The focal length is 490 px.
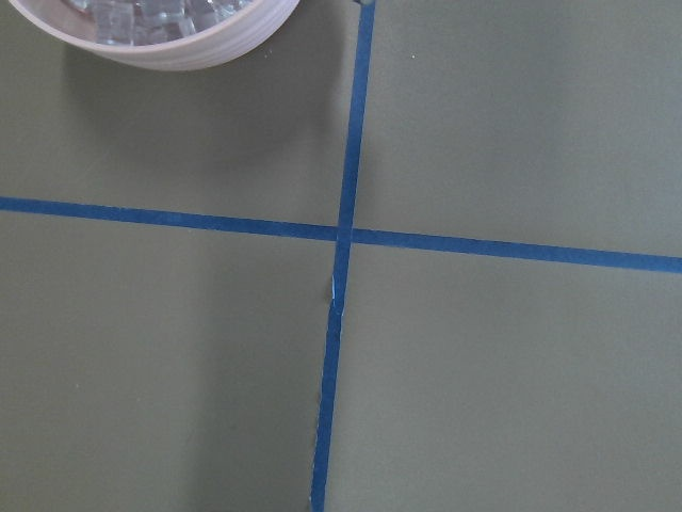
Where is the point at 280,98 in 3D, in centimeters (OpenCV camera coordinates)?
(-4.3, -10.9, 34.6)

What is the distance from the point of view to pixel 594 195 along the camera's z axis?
1.071 feet

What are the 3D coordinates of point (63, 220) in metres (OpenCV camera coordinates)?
(-0.202, -0.025, 0.356)

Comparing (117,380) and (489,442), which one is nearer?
(489,442)

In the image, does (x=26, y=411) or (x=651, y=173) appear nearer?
(x=651, y=173)

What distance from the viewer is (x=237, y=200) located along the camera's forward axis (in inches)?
13.61

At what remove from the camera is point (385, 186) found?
1.107ft

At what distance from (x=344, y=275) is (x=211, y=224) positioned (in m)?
0.101

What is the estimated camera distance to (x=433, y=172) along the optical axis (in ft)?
1.100

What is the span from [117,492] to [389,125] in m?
0.321

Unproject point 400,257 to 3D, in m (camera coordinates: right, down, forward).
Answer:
(0.040, 0.002, 0.335)

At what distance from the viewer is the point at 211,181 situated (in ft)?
1.141

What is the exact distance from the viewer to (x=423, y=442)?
0.330 m

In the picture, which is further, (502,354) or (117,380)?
(117,380)

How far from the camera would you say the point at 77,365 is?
0.352 m

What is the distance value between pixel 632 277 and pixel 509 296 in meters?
0.080

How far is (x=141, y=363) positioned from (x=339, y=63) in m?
0.253

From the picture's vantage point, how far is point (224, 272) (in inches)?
13.58

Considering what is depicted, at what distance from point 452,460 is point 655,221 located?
20.8 cm

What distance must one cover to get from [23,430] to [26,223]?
15.0cm

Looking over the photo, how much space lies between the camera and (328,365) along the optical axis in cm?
33.7
